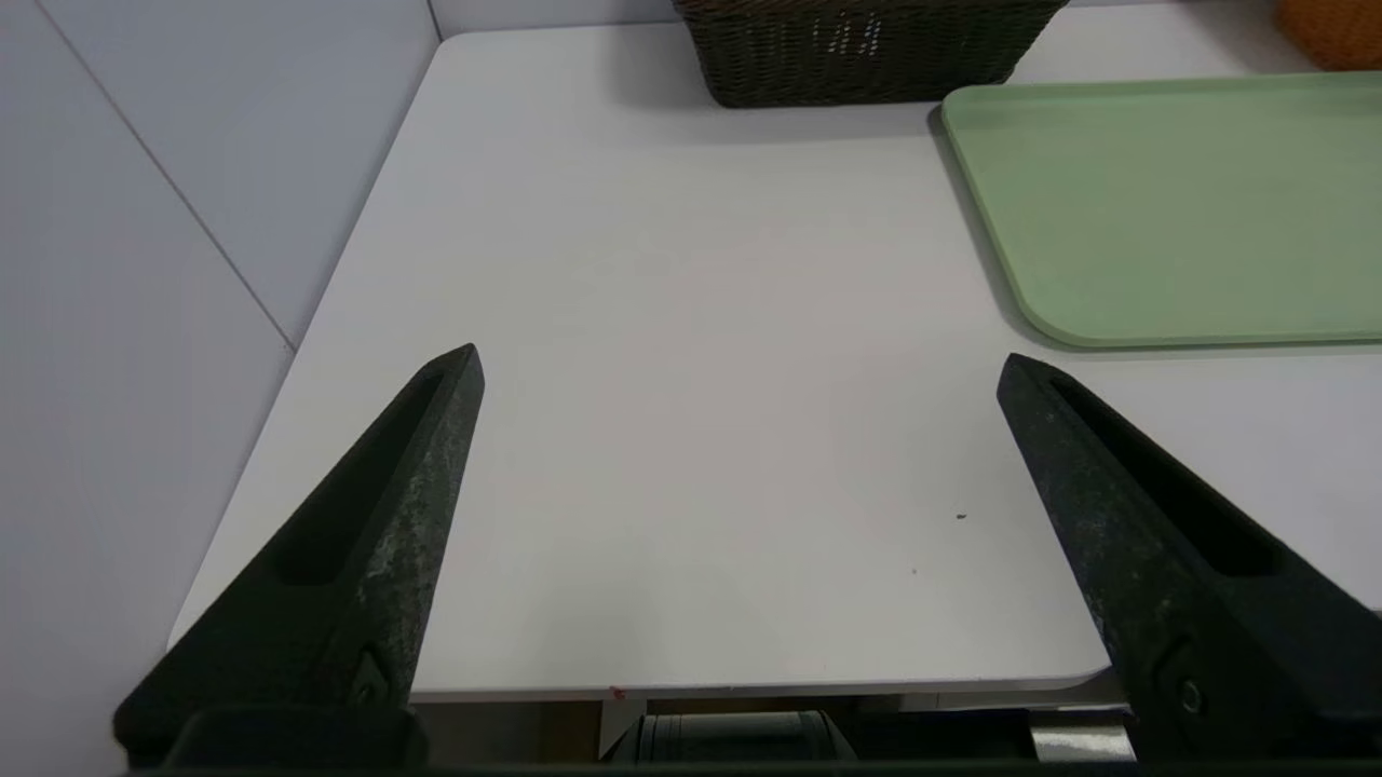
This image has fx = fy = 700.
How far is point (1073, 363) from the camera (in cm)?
37.5
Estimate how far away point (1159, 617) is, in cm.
8.1
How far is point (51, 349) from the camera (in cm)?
26.1
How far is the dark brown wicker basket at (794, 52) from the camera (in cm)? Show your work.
True size ~ 24.1 cm
Opposite edges: (698, 53), (1024, 53)
Apparent size = 1024 - 698 = 326 px
Depth = focal length * true size / apparent size = 700 * 24.1 / 326 = 51.7 cm
